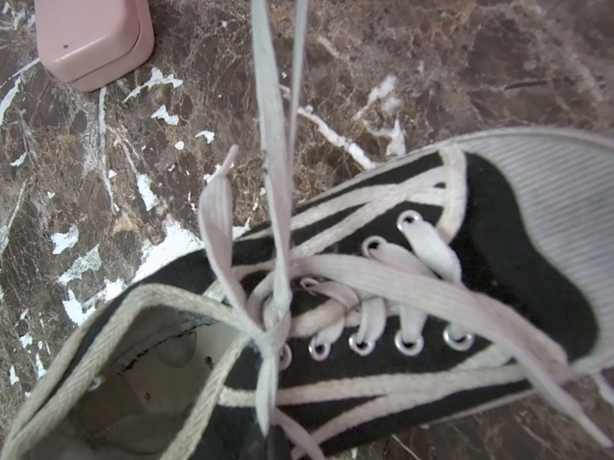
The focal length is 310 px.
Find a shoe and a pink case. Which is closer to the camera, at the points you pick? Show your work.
Shoe: at (487, 270), depth ≈ 10.0 cm
Pink case: at (93, 28), depth ≈ 18.5 cm
Depths: 10.0 < 18.5
Answer: shoe
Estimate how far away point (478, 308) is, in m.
0.084
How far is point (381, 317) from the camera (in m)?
0.096
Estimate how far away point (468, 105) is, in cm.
14.7
